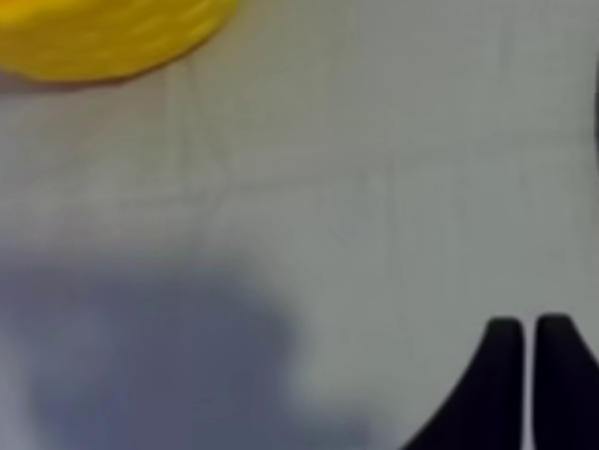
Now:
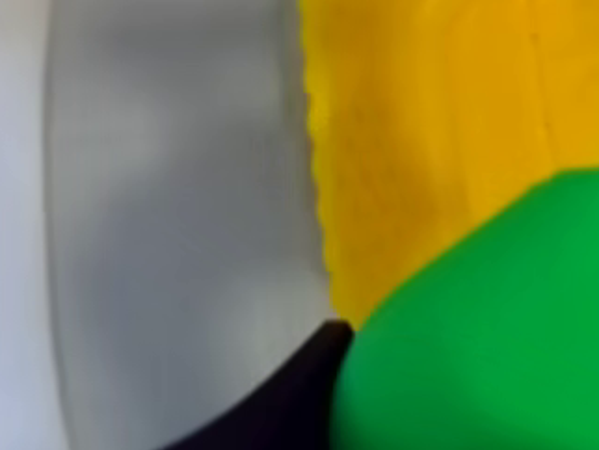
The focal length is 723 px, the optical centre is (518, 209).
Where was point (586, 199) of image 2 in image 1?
out of view
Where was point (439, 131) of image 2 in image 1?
out of view
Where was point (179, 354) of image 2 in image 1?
out of view
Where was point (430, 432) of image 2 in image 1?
out of view
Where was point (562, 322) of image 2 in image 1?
out of view
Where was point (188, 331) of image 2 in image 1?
out of view
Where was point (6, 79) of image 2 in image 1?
out of view
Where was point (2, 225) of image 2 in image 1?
out of view
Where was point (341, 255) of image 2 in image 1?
out of view
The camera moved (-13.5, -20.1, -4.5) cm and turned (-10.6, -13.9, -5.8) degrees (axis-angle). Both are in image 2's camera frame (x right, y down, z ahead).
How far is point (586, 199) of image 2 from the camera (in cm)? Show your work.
Same point in image 1: out of view, so can't triangulate
Depth ≈ 11.7 cm
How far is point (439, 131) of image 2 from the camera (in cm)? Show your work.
Same point in image 1: out of view, so can't triangulate
Depth ≈ 37.7 cm
